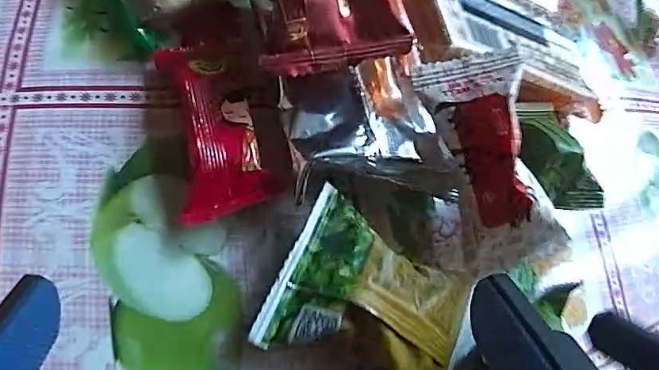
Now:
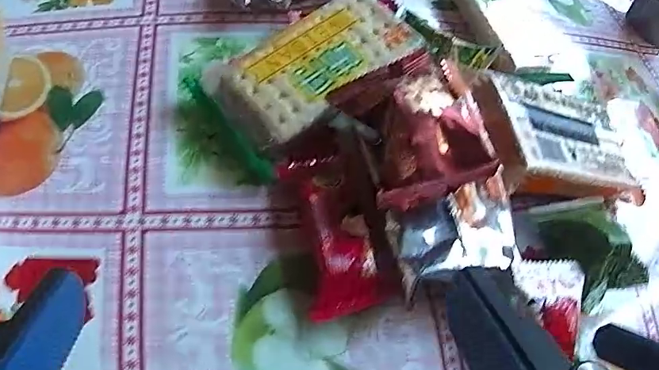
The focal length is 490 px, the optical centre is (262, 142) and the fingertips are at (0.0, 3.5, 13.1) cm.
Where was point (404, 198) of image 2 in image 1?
[292, 63]
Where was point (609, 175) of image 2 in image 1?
[558, 79]
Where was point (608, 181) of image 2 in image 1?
[557, 84]
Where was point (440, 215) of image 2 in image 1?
[345, 97]
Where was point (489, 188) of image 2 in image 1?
[405, 67]
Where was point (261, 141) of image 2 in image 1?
[145, 11]
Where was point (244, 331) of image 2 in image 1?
[107, 219]
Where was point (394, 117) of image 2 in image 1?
out of view
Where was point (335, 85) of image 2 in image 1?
out of view
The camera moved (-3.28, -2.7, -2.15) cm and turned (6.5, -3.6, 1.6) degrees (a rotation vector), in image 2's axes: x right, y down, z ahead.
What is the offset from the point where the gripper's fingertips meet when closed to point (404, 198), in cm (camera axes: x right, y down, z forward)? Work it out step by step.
Match in image 1: (292, 63)
Lens distortion: small
Without the rotation = (292, 63) rotated by (-6.5, 3.6, -1.6) degrees = (321, 118)
Shift in x = 321 - 404 = -83 px
Pixels from centre = 321 - 262 = 59 px
Depth = (focal length * move right - pixels from centre * move ahead) / shift = (490 * (-3.28) - 59 * (-2.15)) / (-83) = (-1607.2 - (-126.85)) / (-83) = -1480.35 / (-83) = 17.8 cm
Right of the camera ≈ 5.3 cm
Down from the camera ≈ 2.1 cm
Offset = (right, down, depth) - fingertips = (5.3, 2.1, 17.8) - (0.0, 3.5, 13.1) = (5.3, -1.4, 4.7) cm
Between the fingers? no
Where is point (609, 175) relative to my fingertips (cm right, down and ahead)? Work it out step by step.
Match in image 1: (558, 79)
Lens distortion: too large to triangulate
Depth ≈ 19.8 cm
Right of the camera ≈ 17.2 cm
Down from the camera ≈ 1.6 cm
Offset = (right, down, depth) - fingertips = (17.2, 1.6, 19.8) - (0.0, 3.5, 13.1) = (17.2, -1.9, 6.7) cm
Between the fingers? no
